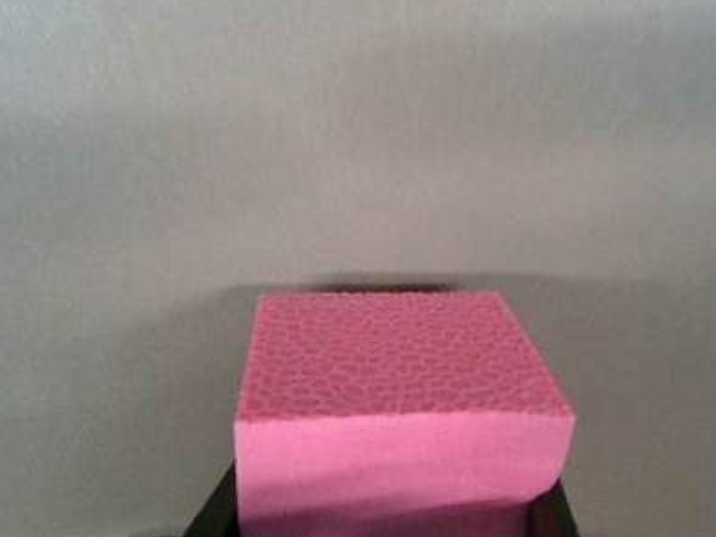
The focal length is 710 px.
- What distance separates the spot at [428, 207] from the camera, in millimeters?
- It's 192 millimeters away.
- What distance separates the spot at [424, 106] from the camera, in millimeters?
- It's 184 millimeters away.
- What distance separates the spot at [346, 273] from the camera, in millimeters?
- It's 198 millimeters away.
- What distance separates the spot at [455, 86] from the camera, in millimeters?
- It's 182 millimeters away.
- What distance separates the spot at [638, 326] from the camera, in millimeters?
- It's 203 millimeters away.
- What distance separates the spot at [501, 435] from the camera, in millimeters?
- It's 125 millimeters away.
